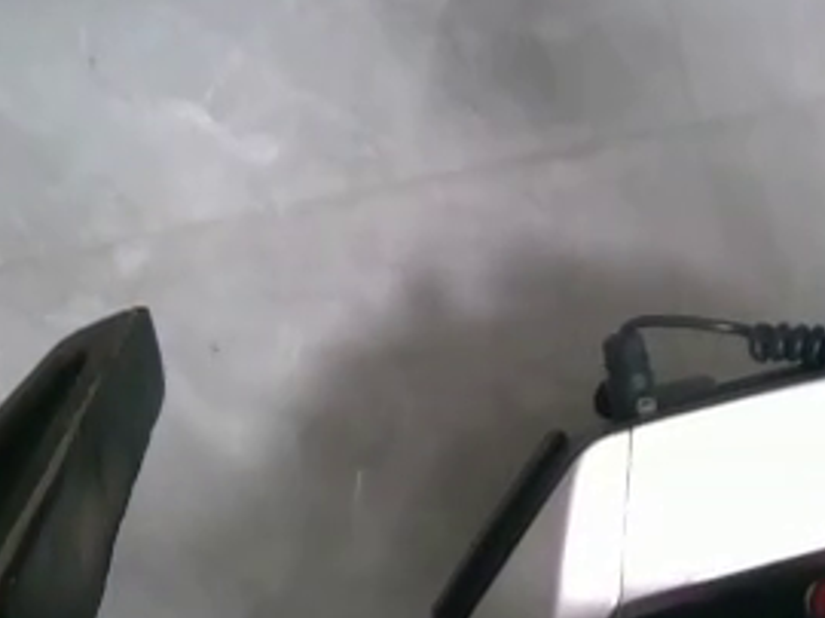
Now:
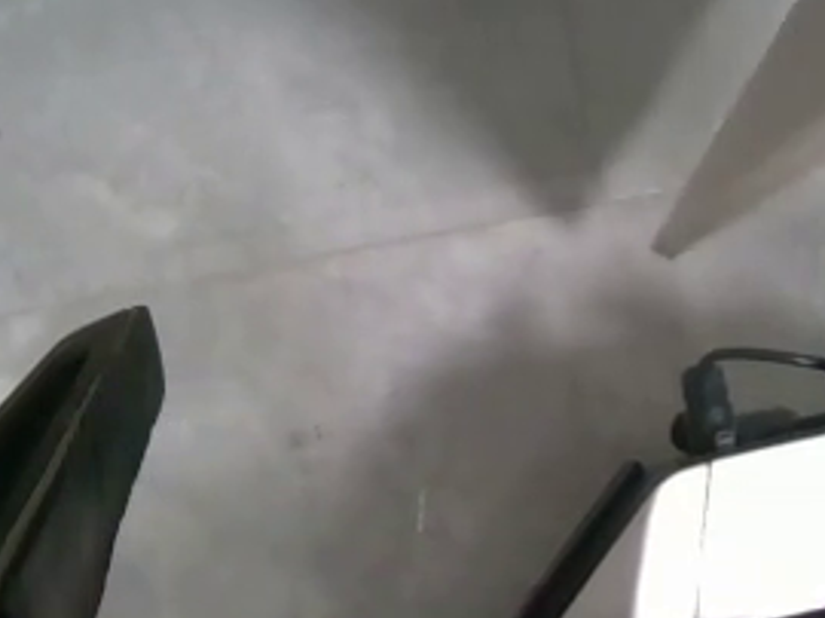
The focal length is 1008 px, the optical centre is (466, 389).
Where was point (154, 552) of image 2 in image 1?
[270, 479]
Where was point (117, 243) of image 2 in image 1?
[220, 169]
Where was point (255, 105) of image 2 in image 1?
[353, 28]
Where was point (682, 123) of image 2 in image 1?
[767, 44]
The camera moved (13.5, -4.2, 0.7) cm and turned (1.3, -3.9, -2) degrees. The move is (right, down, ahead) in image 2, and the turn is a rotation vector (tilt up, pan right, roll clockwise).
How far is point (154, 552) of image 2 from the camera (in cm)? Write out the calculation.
In image 1: (270, 479)
Lens distortion: small
Corrected for the turn = (270, 479) rotated by (-1.3, 3.9, 2) degrees = (337, 495)
Disparity in x = 337 - 154 = 183 px
Pixels from centre = 337 - 466 = -129 px
Depth = (focal length * move right - pixels from centre * move ahead) / disparity = (1008 * 13.5 - (-129) * 0.7) / 183 = (13608 - (-90.3)) / 183 = 13698.3 / 183 = 74.9 cm
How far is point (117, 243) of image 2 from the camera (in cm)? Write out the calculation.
In image 1: (220, 169)
Lens distortion: small
Corrected for the turn = (220, 169) rotated by (-1.3, 3.9, 2) degrees = (300, 189)
Disparity in x = 300 - 117 = 183 px
Pixels from centre = 300 - 466 = -166 px
Depth = (focal length * move right - pixels from centre * move ahead) / disparity = (1008 * 13.5 - (-166) * 0.7) / 183 = (13608 - (-116.2)) / 183 = 13724.2 / 183 = 75.0 cm
